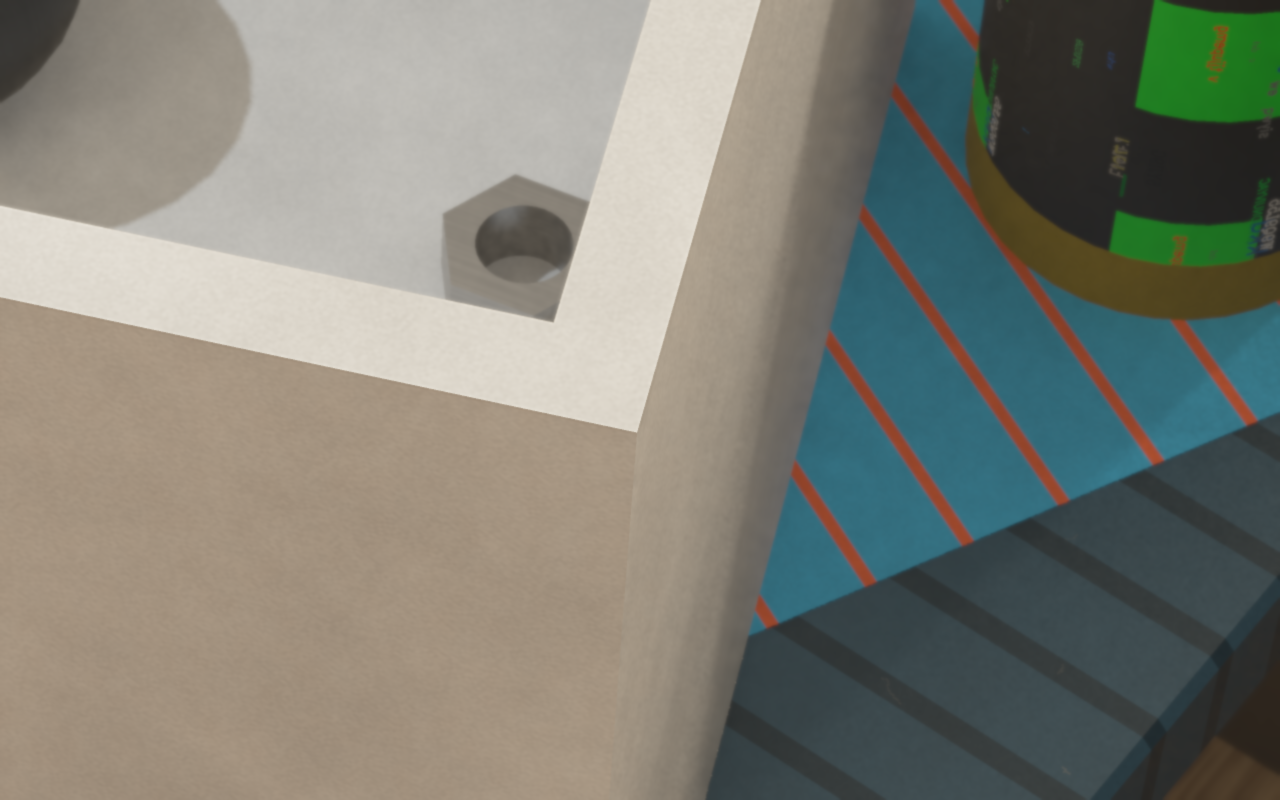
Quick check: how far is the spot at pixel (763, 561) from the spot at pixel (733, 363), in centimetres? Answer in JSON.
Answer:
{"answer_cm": 13.9}
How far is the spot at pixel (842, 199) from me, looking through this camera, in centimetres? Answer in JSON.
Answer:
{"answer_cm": 93.1}
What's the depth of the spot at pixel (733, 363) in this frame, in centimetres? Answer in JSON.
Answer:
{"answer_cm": 79.1}
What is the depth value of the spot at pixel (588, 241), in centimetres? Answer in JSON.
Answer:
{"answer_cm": 69.4}
